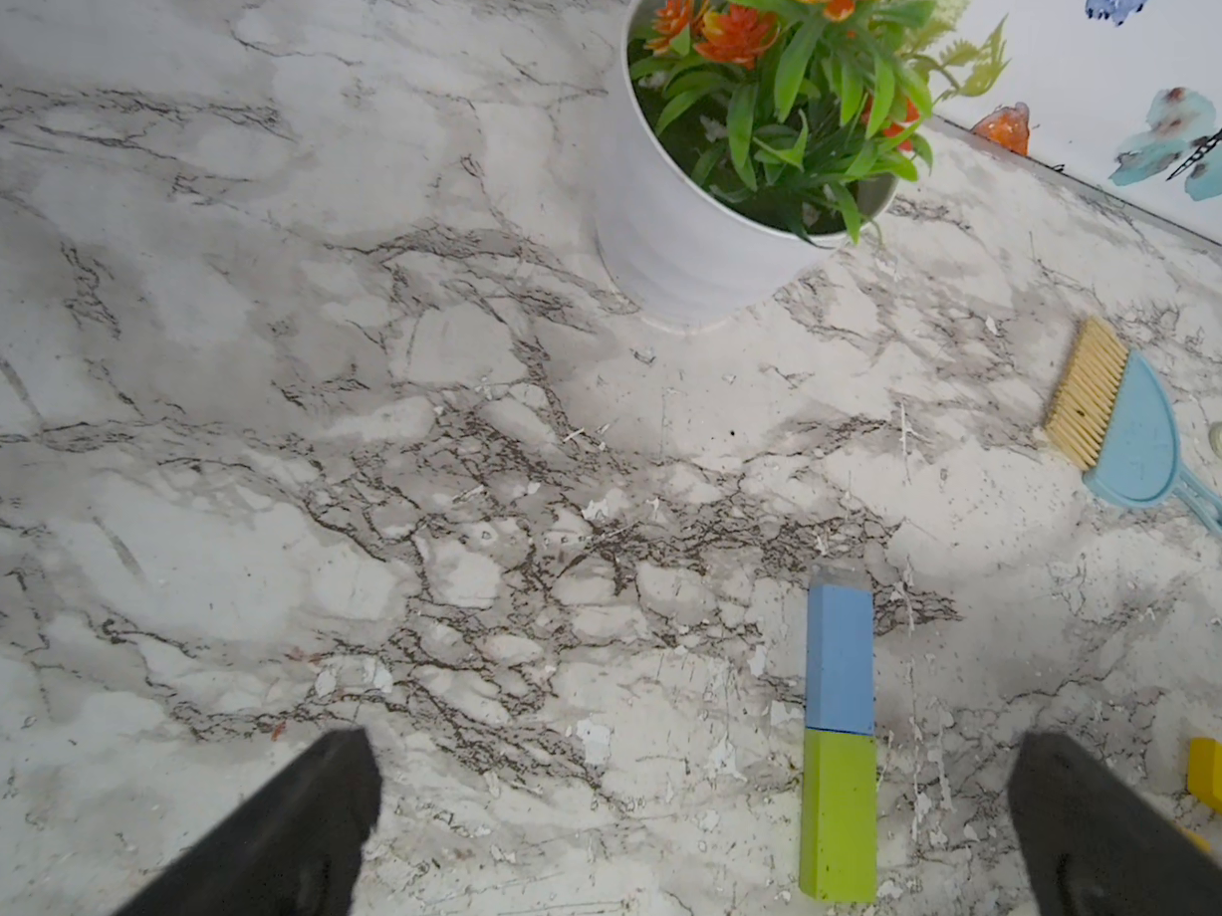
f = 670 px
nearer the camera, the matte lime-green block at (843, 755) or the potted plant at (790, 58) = The potted plant.
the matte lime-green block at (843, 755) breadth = 3.3 centimeters.
